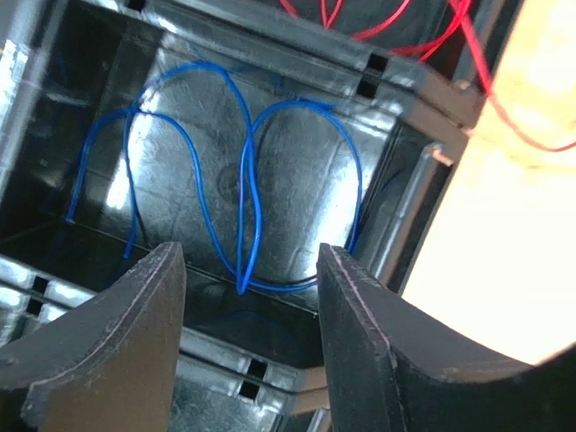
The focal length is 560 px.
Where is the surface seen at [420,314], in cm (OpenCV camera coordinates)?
(2.2, 1.6, 9.7)

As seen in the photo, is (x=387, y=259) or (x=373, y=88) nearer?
(x=373, y=88)

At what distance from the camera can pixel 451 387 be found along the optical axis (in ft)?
0.159

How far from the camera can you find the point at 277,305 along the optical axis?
28.5cm

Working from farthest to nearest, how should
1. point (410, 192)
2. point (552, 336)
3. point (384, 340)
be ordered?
1. point (552, 336)
2. point (410, 192)
3. point (384, 340)

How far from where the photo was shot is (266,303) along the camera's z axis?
0.281m

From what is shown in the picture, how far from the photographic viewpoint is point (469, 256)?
0.957 feet

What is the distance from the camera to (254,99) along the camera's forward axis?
0.903ft

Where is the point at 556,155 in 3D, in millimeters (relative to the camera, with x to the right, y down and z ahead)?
(132, -30, 285)

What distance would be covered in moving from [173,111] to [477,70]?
0.142m

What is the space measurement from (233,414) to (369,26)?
0.208 meters

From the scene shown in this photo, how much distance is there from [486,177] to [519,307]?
0.069 meters

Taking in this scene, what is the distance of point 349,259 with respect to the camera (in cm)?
13.0

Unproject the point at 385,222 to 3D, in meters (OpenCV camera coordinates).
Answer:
(0.042, 0.002, 0.250)

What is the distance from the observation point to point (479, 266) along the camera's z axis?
0.960ft

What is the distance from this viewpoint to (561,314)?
0.973ft

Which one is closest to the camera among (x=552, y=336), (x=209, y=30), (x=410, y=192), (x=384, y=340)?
(x=384, y=340)

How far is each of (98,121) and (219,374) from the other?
0.141 meters

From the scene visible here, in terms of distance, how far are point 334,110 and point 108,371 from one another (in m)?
0.218

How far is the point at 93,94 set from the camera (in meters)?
0.260

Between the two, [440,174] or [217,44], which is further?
[440,174]

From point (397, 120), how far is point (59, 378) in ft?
0.564

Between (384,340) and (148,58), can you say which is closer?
(384,340)
